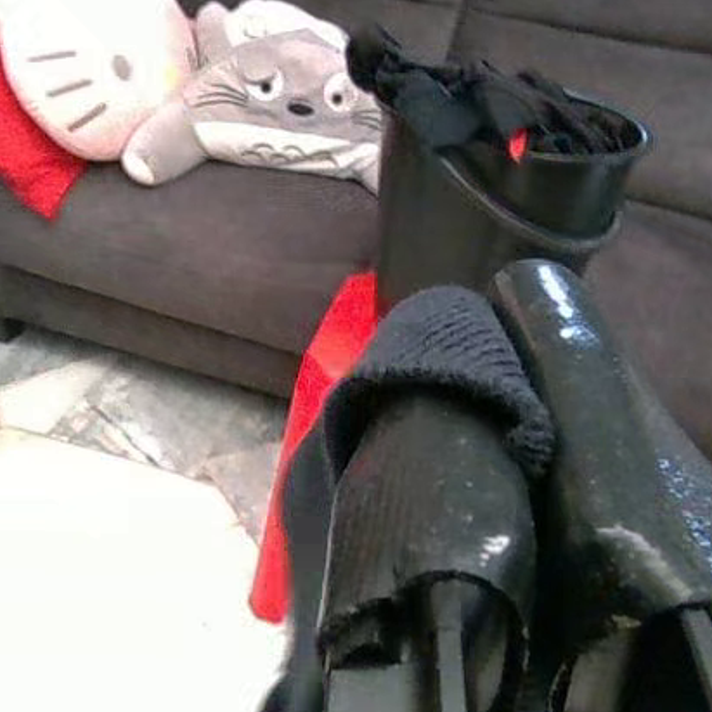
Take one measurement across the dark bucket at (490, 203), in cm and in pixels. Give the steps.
Physical size ≈ 26.1 cm
Edges: (381, 209), (623, 197)
Apparent size = √((623 - 381)² + (209 - 197)²) = 242 px
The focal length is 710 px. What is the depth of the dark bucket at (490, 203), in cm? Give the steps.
Distance = focal length × physical size / apparent size = 710 × 26.1 / 242 = 76.6 cm
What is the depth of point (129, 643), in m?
0.96
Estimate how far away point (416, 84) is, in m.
0.67
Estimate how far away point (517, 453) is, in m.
0.06
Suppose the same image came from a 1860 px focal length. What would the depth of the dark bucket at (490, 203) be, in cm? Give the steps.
Distance = focal length × physical size / apparent size = 1860 × 26.1 / 242 = 200.6 cm
